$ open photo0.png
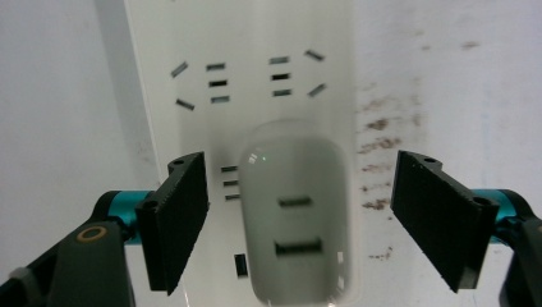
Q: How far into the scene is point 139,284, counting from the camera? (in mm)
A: 159 mm
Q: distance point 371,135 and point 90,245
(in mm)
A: 131 mm
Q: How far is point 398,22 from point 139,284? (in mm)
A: 199 mm
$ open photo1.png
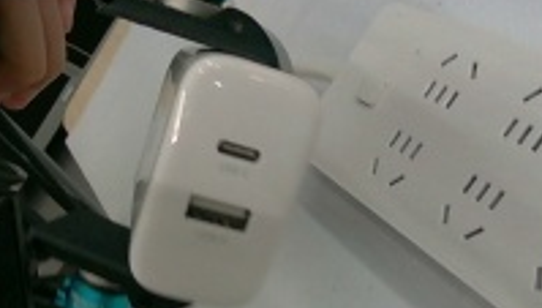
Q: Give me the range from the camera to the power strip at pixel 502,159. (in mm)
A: 222 mm
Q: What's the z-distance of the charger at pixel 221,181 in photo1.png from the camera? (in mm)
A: 111 mm
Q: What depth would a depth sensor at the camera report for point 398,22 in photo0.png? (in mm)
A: 137 mm
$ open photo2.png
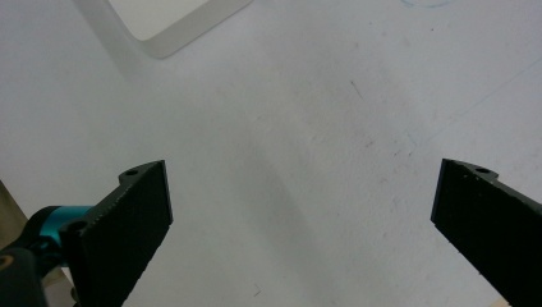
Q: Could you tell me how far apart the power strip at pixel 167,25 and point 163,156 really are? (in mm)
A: 83 mm
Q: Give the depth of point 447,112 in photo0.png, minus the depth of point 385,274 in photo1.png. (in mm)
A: -120 mm
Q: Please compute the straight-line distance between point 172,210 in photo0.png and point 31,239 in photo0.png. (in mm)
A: 136 mm
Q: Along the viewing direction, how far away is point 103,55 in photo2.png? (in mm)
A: 190 mm
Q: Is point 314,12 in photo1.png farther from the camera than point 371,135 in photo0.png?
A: yes
